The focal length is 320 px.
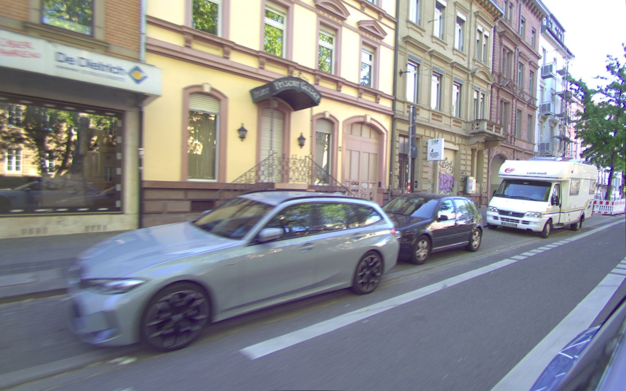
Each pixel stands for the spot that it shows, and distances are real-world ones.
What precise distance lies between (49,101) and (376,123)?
11.8 metres

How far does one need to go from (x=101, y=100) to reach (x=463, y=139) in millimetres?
18675

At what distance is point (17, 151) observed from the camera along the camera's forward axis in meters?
13.5

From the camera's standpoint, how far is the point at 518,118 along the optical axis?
25.2 metres

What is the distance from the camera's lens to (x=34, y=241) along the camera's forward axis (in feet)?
21.7

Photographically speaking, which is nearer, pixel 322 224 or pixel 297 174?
pixel 322 224

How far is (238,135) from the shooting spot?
34.7 feet

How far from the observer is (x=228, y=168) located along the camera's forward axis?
10382 mm

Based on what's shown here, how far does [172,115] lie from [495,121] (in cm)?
1902

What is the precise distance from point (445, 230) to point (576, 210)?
9298mm

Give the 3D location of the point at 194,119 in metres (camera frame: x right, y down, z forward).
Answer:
(-3.62, -2.20, 10.27)

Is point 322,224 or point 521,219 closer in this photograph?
point 322,224

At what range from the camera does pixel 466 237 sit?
791 cm

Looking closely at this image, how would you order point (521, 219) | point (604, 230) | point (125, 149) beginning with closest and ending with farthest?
1. point (125, 149)
2. point (521, 219)
3. point (604, 230)

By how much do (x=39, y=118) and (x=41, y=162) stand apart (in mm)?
5804

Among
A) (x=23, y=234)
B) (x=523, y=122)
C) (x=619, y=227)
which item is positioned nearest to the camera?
(x=23, y=234)

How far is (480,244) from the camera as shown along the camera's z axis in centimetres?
895

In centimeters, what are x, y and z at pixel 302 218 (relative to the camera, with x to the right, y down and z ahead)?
(-9, 38, 475)

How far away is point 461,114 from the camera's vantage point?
19817 millimetres

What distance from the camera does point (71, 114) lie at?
8.83 metres

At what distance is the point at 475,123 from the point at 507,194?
918cm

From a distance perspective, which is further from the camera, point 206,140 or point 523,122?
point 523,122

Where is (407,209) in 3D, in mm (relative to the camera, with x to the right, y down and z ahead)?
(2263, 399, 7443)
